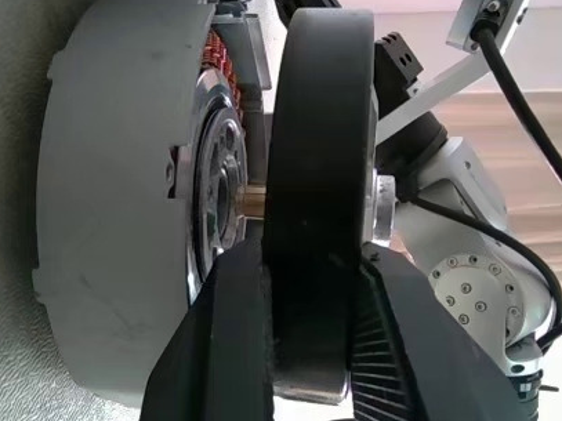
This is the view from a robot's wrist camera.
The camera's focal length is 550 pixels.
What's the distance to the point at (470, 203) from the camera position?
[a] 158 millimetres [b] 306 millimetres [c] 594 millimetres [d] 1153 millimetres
[b] 306 millimetres
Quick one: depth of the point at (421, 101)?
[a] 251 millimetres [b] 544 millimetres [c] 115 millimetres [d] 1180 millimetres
[a] 251 millimetres
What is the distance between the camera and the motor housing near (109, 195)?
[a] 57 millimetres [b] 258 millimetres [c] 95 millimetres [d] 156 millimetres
[c] 95 millimetres
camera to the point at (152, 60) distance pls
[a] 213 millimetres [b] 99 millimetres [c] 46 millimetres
[b] 99 millimetres
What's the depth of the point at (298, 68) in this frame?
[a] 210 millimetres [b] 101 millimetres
[b] 101 millimetres
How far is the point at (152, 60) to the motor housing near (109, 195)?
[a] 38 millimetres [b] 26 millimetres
[b] 26 millimetres
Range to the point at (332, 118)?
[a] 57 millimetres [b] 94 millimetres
[b] 94 millimetres
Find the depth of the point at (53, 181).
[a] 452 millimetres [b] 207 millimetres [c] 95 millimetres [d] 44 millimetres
[c] 95 millimetres
